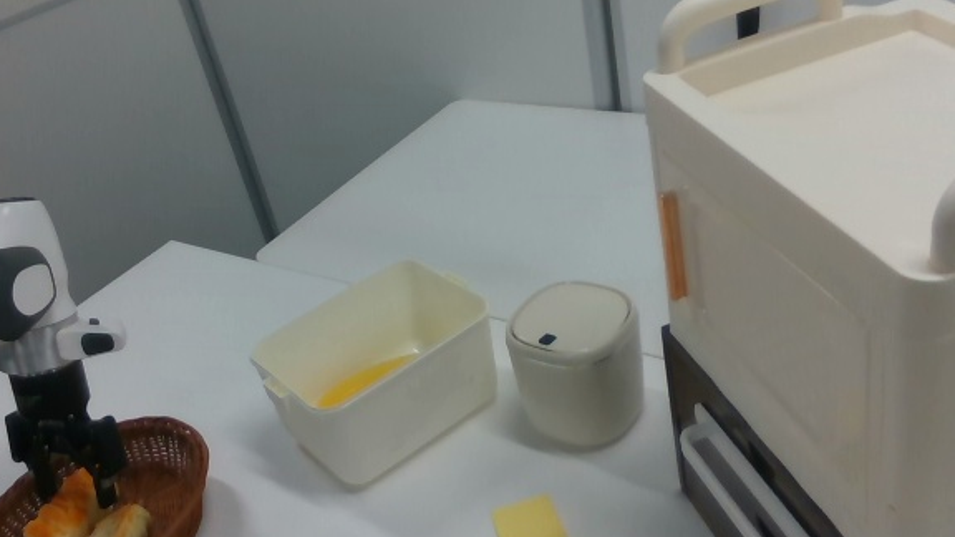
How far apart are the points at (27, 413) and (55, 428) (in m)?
0.04
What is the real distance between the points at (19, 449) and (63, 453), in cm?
7.0
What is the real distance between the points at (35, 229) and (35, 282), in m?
0.07
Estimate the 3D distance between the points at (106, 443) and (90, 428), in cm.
2.4
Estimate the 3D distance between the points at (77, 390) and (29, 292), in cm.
15.7
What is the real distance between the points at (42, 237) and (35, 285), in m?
0.07
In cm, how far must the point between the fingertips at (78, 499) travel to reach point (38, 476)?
5.3
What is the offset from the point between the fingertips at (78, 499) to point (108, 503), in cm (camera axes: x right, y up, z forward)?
4.4, 0.3, -3.3
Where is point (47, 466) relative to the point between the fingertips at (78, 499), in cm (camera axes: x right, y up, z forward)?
-4.1, 3.5, 1.3
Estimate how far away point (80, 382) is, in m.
1.09
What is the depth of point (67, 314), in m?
1.06
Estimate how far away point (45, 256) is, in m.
1.03
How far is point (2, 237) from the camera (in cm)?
98.3
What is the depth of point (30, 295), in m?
0.97
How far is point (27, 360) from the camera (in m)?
1.04
